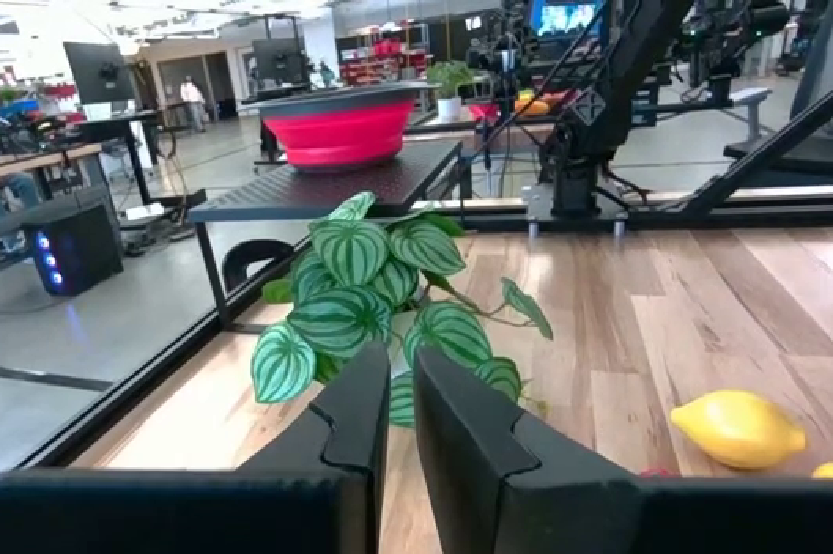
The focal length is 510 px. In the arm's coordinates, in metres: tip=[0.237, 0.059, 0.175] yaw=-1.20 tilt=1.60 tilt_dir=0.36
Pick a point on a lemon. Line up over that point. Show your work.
Lemon: at (737, 428)
Where the gripper would land: below the picture
Offset right in the picture ≈ 0.191 m
Offset up in the picture ≈ 0.147 m
Picture right, in the arm's axes = (cos(yaw), sin(yaw)) = (cos(-1.20), sin(-1.20)) = (0.362, -0.932)
Picture up, in the arm's axes = (-sin(yaw), cos(yaw)) = (0.932, 0.362)
Move = offset right * picture right + offset up * picture up = 0.191 * (0.362, -0.932) + 0.147 * (0.932, 0.362) = (0.206, -0.125) m
Target = tip + move = (0.237, 0.059) + (0.206, -0.125) = (0.443, -0.066) m
Distance to move = sqrt(0.206^2 + (-0.125)^2) = 0.241 m
Already lined up (within 0.02 m)? 0.241 >= 0.02, so no
